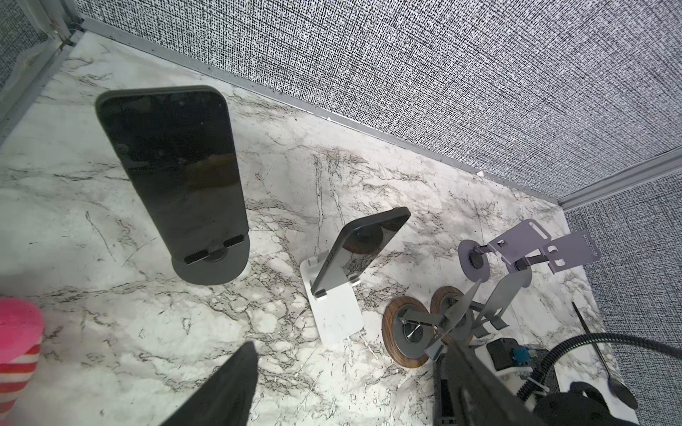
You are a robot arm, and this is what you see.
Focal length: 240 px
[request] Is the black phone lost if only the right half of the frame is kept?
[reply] Yes
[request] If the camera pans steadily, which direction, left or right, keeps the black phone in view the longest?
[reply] Left
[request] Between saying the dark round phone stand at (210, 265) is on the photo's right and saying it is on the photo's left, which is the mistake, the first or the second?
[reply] The first
